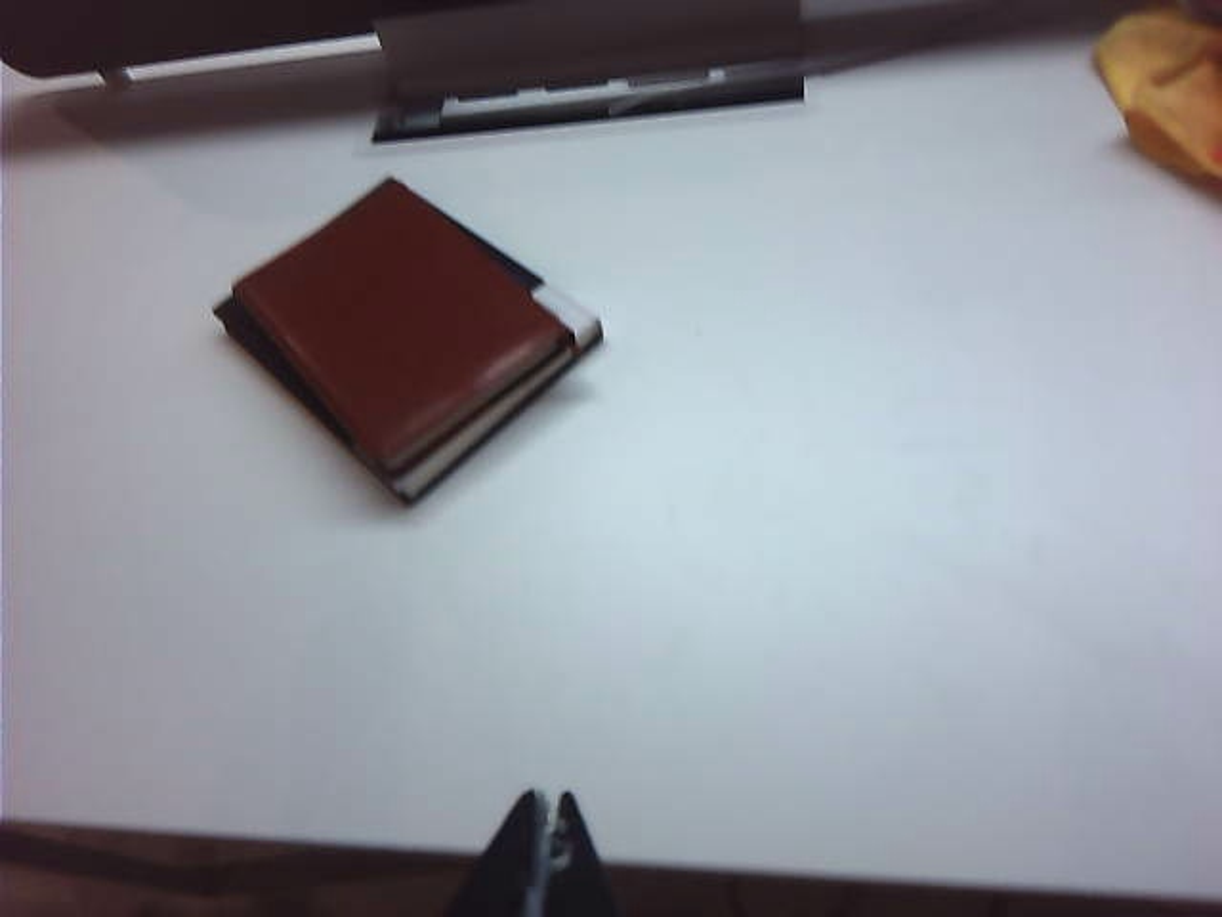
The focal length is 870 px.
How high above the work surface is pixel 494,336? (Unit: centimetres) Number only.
4.5

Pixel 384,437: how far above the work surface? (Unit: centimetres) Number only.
4.6

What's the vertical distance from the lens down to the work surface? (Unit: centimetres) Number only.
45.3

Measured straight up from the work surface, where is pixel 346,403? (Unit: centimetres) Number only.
4.6

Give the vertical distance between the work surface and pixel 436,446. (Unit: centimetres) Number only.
2.6

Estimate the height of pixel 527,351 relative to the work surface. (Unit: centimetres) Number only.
4.3

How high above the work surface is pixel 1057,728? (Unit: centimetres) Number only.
0.0

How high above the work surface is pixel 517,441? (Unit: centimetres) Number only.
0.0

